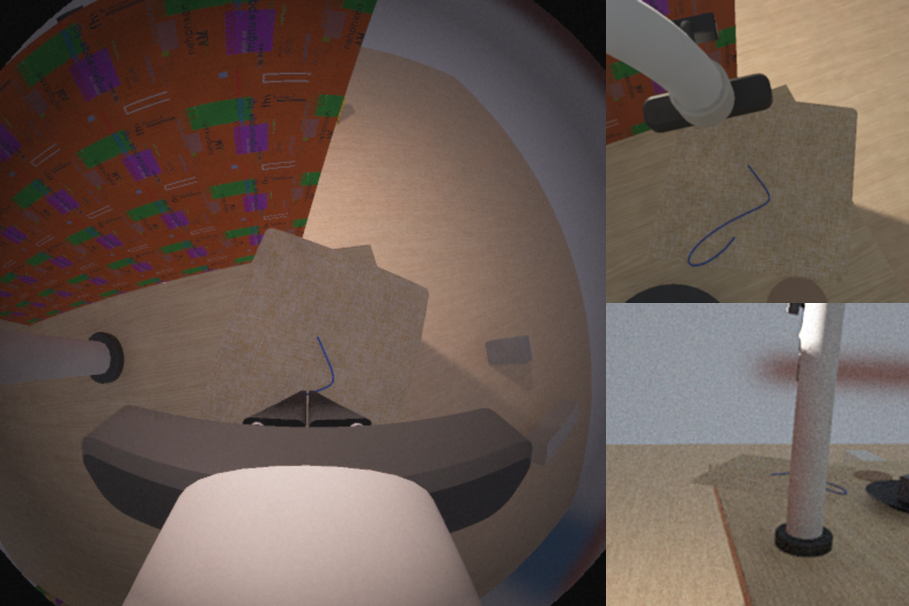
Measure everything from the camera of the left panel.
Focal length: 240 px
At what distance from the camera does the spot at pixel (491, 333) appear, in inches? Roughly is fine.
55 inches

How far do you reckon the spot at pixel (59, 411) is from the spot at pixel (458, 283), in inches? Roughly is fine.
78 inches

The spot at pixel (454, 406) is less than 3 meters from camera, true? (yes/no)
Yes

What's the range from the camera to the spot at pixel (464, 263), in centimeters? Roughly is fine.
147 centimeters

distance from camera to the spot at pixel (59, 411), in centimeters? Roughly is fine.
27 centimeters

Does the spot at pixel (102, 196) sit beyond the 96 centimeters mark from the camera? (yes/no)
No

